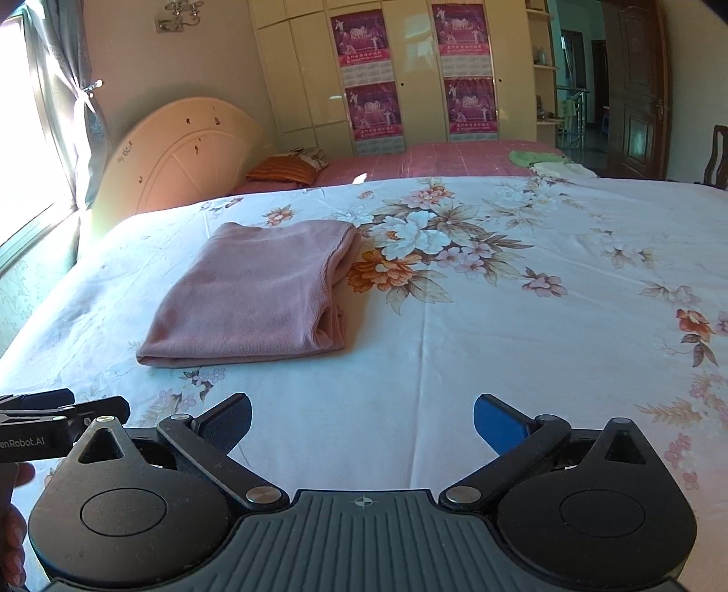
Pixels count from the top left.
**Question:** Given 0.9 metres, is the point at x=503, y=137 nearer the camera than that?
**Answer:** nope

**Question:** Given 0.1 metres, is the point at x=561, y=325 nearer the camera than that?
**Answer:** nope

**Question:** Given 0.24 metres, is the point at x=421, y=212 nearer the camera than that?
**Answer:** nope

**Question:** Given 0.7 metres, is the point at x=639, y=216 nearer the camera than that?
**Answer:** yep

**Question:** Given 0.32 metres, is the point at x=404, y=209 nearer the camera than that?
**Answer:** nope

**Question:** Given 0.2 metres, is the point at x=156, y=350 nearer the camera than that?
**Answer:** nope

